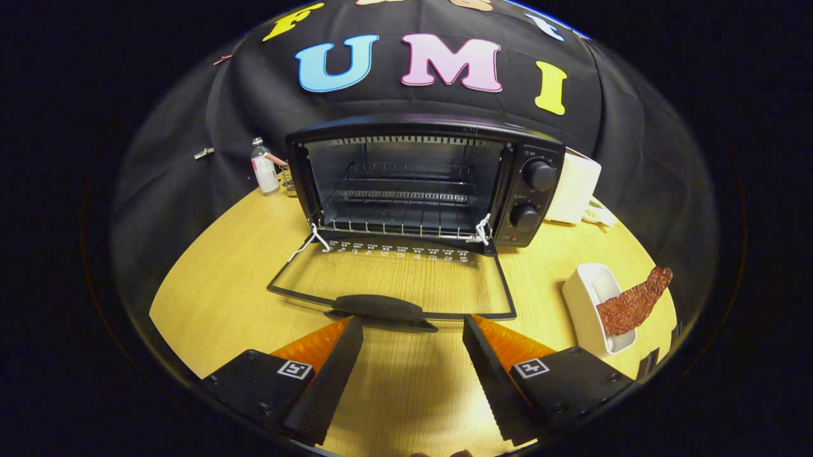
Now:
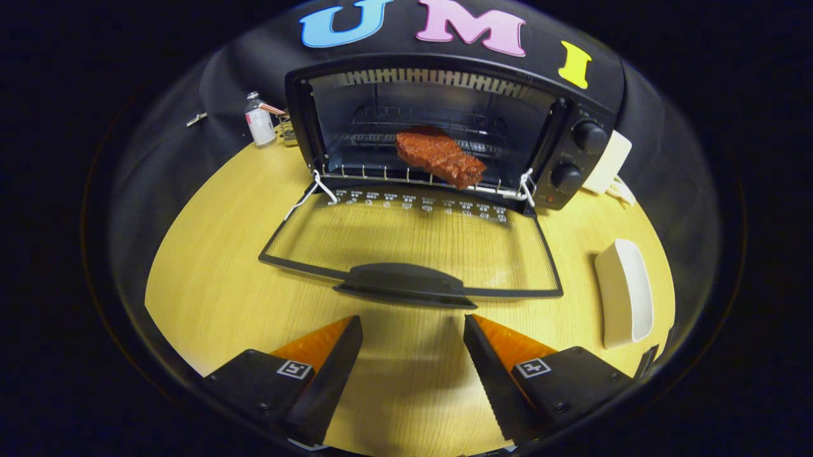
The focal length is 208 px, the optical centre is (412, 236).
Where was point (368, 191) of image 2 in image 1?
[355, 242]
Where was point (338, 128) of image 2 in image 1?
[332, 185]
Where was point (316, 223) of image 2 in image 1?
[314, 266]
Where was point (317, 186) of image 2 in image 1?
[315, 237]
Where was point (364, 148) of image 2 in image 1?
[354, 203]
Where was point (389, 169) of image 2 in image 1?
[370, 224]
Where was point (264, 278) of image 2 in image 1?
[270, 308]
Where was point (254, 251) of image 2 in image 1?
[262, 285]
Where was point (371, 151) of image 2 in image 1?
[359, 205]
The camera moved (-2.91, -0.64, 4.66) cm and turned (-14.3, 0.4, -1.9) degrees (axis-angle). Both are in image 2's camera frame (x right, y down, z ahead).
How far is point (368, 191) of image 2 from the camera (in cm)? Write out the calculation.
In image 1: (355, 242)
Lens distortion: too large to triangulate
Estimated depth: about 20.5 cm
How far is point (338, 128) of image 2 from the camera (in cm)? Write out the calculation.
In image 1: (332, 185)
Lens distortion: too large to triangulate
Estimated depth: about 21.8 cm
